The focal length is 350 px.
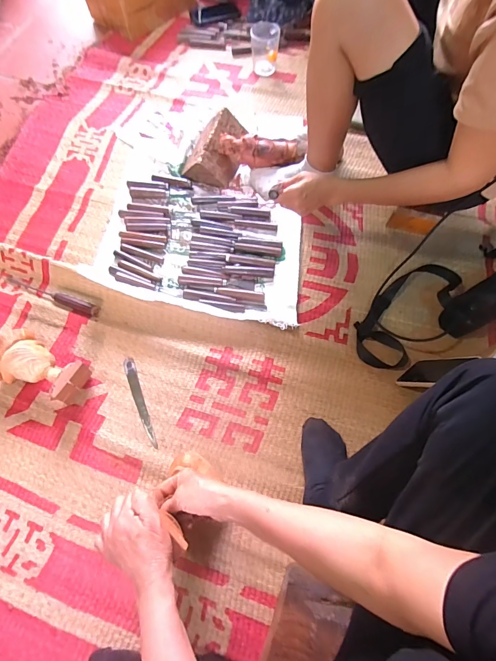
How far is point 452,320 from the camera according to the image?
27.66 inches

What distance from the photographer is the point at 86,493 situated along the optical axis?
2.084 ft

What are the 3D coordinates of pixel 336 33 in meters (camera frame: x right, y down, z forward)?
(0.126, -0.420, 0.493)

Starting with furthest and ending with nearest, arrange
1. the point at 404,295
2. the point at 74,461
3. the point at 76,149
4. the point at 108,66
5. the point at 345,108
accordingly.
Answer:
the point at 108,66, the point at 76,149, the point at 404,295, the point at 74,461, the point at 345,108

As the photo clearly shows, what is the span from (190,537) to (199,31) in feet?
4.585

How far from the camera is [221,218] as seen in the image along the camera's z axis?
859 millimetres

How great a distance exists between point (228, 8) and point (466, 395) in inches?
57.44

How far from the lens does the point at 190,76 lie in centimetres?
104.8

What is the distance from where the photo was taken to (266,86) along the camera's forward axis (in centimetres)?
103.9

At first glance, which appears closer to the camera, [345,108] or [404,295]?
[345,108]

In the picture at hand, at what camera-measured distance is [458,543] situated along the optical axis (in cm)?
34.7

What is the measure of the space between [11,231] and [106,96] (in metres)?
0.499

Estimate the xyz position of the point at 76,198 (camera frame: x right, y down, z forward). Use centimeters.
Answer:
(-43.9, -33.7, 89.1)

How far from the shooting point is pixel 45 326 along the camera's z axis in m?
0.763

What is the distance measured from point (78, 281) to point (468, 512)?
80.5 cm

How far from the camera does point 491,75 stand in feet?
1.390

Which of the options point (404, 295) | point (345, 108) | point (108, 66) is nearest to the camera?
point (345, 108)

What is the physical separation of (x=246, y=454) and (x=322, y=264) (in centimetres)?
45.5

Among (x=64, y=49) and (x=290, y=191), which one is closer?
(x=290, y=191)

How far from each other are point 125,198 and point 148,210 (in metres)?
0.072

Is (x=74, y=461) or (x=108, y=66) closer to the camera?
(x=74, y=461)

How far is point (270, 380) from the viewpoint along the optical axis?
2.330 feet

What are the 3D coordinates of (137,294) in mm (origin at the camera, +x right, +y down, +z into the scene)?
(-235, -76, 745)
